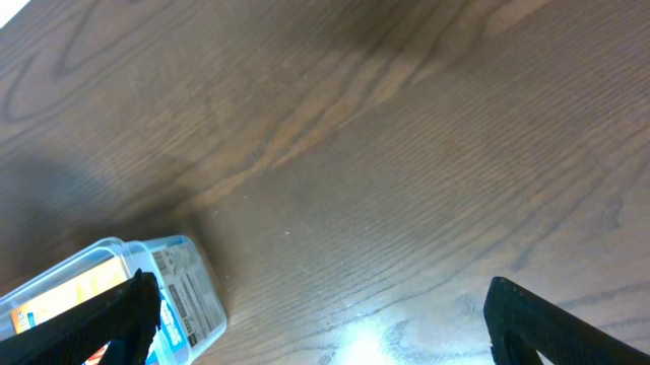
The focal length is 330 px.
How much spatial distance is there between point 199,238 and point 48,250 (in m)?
0.22

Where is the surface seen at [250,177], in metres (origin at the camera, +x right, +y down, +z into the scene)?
(-0.072, -0.003, 0.331)

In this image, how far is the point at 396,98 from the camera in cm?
29.3

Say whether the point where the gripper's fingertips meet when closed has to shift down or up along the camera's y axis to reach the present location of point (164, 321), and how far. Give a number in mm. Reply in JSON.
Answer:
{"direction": "down", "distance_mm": 79}

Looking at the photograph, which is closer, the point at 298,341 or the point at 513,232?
the point at 513,232

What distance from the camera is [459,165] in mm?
280

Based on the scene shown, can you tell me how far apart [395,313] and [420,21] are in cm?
26.0

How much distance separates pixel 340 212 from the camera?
12.10 inches

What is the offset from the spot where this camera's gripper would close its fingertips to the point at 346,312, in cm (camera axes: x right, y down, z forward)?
(2.3, 8.8, 21.2)

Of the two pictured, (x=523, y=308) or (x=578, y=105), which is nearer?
(x=523, y=308)

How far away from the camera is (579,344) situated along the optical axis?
6.2 centimetres

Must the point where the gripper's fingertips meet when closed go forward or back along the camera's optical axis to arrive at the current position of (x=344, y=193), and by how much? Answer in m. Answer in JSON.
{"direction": "forward", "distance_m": 0.211}

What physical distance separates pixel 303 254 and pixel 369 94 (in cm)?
16.3

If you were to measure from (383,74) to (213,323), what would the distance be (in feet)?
0.93

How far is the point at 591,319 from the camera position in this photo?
10.03 inches

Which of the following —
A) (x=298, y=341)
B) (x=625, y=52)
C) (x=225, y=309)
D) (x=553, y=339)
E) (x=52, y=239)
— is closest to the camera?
(x=553, y=339)

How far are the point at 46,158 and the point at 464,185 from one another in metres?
0.48

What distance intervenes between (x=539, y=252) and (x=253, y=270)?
0.840 ft

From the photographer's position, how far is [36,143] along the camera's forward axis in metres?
0.41

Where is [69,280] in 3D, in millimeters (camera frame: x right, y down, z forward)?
(-218, 86, 281)

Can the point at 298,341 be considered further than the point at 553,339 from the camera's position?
Yes

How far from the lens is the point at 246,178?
33.3 cm

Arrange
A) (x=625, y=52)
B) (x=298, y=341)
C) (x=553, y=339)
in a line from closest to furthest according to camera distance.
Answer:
(x=553, y=339), (x=625, y=52), (x=298, y=341)

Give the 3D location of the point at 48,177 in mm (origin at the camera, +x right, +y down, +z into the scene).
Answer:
(-339, -4, 404)

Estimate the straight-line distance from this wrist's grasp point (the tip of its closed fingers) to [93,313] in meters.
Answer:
0.06

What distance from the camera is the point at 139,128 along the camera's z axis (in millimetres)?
367

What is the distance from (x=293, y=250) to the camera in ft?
1.05
